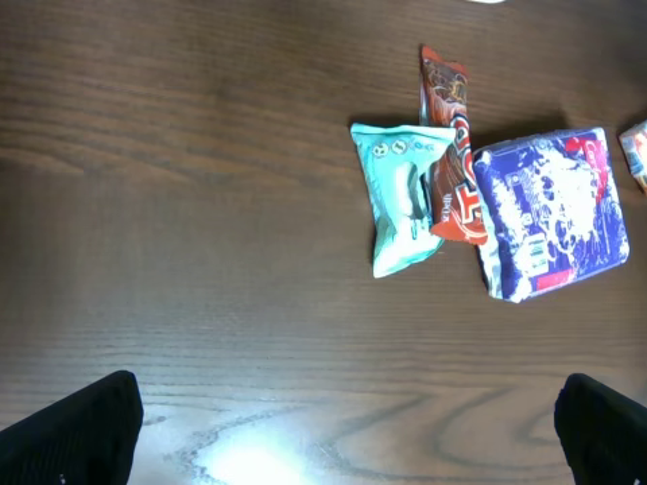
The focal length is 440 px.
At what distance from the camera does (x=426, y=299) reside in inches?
15.24

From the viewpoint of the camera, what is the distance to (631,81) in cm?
44.3

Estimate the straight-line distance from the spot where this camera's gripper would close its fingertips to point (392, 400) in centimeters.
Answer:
30.7

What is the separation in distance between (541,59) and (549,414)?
348 millimetres

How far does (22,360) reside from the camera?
1.044 feet

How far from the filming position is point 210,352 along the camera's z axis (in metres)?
0.35

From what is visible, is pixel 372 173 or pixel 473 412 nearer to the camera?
pixel 372 173

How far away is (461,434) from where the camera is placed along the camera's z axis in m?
0.39

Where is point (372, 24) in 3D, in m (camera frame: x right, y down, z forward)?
(0.043, -0.191, 0.381)

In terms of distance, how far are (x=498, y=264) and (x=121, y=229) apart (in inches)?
11.81

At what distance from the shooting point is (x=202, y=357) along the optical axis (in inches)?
13.59

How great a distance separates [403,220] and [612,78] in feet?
0.99

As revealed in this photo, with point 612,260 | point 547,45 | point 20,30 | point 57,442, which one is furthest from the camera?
point 547,45

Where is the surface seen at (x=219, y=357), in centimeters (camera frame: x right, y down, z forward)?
(-8.1, 9.0, 34.8)

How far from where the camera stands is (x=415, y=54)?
38.9 centimetres

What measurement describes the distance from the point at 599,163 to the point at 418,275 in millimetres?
181

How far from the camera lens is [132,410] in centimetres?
9.8

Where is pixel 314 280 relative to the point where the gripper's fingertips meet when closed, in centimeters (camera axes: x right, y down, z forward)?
(-1.1, -0.2, 27.0)

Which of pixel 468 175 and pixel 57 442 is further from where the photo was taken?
pixel 468 175

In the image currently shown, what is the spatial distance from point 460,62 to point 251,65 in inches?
7.53

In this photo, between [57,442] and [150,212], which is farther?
[150,212]

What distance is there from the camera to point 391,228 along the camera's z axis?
1.122ft

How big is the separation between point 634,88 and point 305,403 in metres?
0.46

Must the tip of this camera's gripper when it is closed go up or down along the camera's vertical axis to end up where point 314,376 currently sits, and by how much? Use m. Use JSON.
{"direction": "down", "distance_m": 0.077}

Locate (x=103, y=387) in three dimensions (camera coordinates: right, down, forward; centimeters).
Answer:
(-4.3, 2.8, 8.8)

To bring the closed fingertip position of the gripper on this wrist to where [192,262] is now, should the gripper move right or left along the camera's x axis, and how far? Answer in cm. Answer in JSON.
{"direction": "left", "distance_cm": 10.5}

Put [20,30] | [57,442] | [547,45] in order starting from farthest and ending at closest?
[547,45]
[20,30]
[57,442]
